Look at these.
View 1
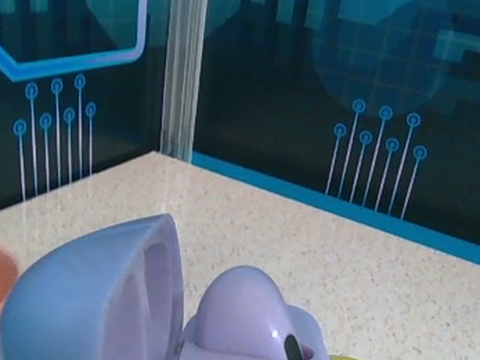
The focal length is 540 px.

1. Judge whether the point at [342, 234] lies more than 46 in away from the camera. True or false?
False.
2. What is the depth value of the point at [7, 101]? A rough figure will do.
That's 23 in.
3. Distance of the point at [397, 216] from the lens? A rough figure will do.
Looks like 29 in.
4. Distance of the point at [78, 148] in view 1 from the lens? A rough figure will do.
It's roughly 27 in from the lens.
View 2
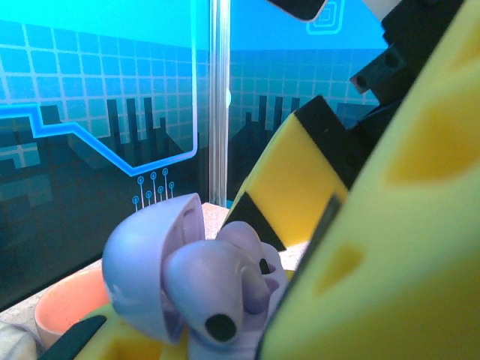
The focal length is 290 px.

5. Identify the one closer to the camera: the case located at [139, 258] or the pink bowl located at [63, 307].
I'd say the case.
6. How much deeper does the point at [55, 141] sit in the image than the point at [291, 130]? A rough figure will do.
That's about 13 in.
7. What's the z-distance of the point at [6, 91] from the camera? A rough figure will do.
About 16 in.
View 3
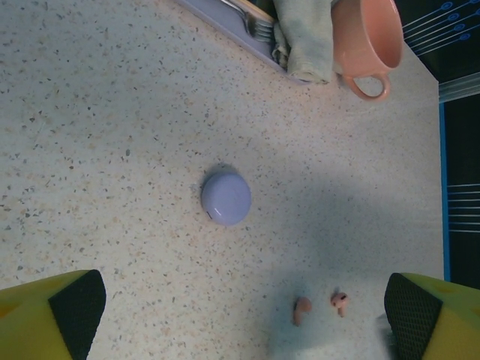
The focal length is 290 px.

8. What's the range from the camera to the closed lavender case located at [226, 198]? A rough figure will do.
10 in.
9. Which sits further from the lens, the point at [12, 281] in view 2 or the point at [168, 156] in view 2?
The point at [168, 156] in view 2 is farther.
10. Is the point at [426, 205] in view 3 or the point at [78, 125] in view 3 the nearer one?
That's the point at [78, 125] in view 3.
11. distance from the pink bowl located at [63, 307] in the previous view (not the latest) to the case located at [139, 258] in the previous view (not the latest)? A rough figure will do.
Estimated: 16 in.
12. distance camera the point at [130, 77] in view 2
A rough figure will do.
Maybe 22 in.
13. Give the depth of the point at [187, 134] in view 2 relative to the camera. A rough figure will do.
Depth: 29 in.
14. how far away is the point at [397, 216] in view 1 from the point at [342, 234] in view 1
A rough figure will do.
Approximately 5 in.
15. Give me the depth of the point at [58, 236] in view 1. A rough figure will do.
The camera is 22 in from the point at [58, 236] in view 1.
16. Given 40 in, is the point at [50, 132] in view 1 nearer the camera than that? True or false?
True.
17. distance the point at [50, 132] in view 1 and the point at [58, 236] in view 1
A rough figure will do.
Approximately 6 in.
